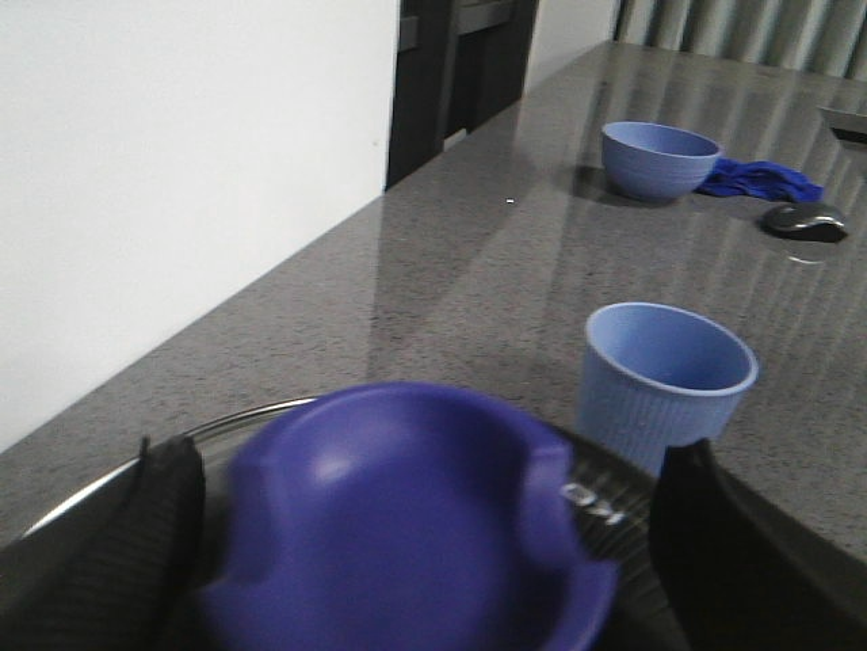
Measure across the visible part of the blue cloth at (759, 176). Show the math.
Physical span ≈ 5.2 cm
Endpoints: (758, 197), (761, 161)
Span in the image = √((761 - 758)² + (197 - 161)²) = 36 px
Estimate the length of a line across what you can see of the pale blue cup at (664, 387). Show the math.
Physical span ≈ 7.4 cm
Endpoints: (588, 345), (725, 421)
Span in the image = √((725 - 588)² + (421 - 345)²) = 157 px
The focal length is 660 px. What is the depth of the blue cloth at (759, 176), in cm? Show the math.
Depth = focal length · physical span / span in the image = 660 · 5.2 / 36 = 95.3 cm
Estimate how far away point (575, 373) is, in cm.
49.0
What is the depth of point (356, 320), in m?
0.518
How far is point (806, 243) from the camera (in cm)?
77.4
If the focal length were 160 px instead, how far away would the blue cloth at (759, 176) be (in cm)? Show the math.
Depth = focal length · physical span / span in the image = 160 · 5.2 / 36 = 23.1 cm
